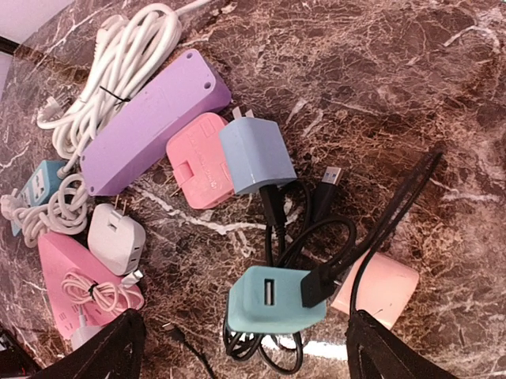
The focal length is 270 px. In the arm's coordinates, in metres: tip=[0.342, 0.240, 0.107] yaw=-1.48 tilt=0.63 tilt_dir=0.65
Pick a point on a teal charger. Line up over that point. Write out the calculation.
Teal charger: at (266, 296)
Where the gripper would land: (268, 305)
Offset right in the picture ≈ -0.003 m
Offset up in the picture ≈ 0.003 m
Picture right, in the arm's axes = (cos(yaw), sin(yaw)) = (cos(-1.48), sin(-1.48)) = (0.091, -0.996)
Picture up, in the arm's axes = (-sin(yaw), cos(yaw)) = (0.996, 0.091)
Move = offset right * picture right + offset up * picture up = -0.003 * (0.091, -0.996) + 0.003 * (0.996, 0.091) = (0.003, 0.003) m
Target = tip + move = (0.342, 0.240) + (0.003, 0.003) = (0.345, 0.243) m
Distance to move = sqrt(0.003^2 + 0.003^2) = 0.004 m
Lined up before moving (within 0.02 m)? 0.004 < 0.02, so yes
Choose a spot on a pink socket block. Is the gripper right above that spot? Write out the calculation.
Pink socket block: at (195, 154)
Where the gripper would land: (268, 305)
Offset right in the picture ≈ -0.073 m
Offset up in the picture ≈ 0.087 m
Picture right, in the arm's axes = (cos(yaw), sin(yaw)) = (cos(-1.48), sin(-1.48)) = (0.091, -0.996)
Picture up, in the arm's axes = (-sin(yaw), cos(yaw)) = (0.996, 0.091)
Move = offset right * picture right + offset up * picture up = -0.073 * (0.091, -0.996) + 0.087 * (0.996, 0.091) = (0.080, 0.081) m
Target = tip + move = (0.342, 0.240) + (0.080, 0.081) = (0.422, 0.321) m
Distance to move = sqrt(0.080^2 + 0.081^2) = 0.114 m
Lined up (within 0.02 m)? 0.114 >= 0.02, so no
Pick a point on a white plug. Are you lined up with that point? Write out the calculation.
White plug: at (116, 237)
Where the gripper would land: (268, 305)
Offset right in the picture ≈ -0.162 m
Offset up in the picture ≈ 0.019 m
Picture right, in the arm's axes = (cos(yaw), sin(yaw)) = (cos(-1.48), sin(-1.48)) = (0.091, -0.996)
Picture up, in the arm's axes = (-sin(yaw), cos(yaw)) = (0.996, 0.091)
Move = offset right * picture right + offset up * picture up = -0.162 * (0.091, -0.996) + 0.019 * (0.996, 0.091) = (0.004, 0.163) m
Target = tip + move = (0.342, 0.240) + (0.004, 0.163) = (0.346, 0.403) m
Distance to move = sqrt(0.004^2 + 0.163^2) = 0.163 m
Lined up (within 0.02 m)? 0.163 >= 0.02, so no
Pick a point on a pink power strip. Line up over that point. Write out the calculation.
Pink power strip: at (64, 256)
Where the gripper would land: (268, 305)
Offset right in the picture ≈ -0.216 m
Offset up in the picture ≈ -0.003 m
Picture right, in the arm's axes = (cos(yaw), sin(yaw)) = (cos(-1.48), sin(-1.48)) = (0.091, -0.996)
Picture up, in the arm's axes = (-sin(yaw), cos(yaw)) = (0.996, 0.091)
Move = offset right * picture right + offset up * picture up = -0.216 * (0.091, -0.996) + (-0.003) * (0.996, 0.091) = (-0.023, 0.215) m
Target = tip + move = (0.342, 0.240) + (-0.023, 0.215) = (0.319, 0.455) m
Distance to move = sqrt((-0.023)^2 + 0.215^2) = 0.216 m
Lined up before moving (within 0.02 m)? 0.216 >= 0.02, so no
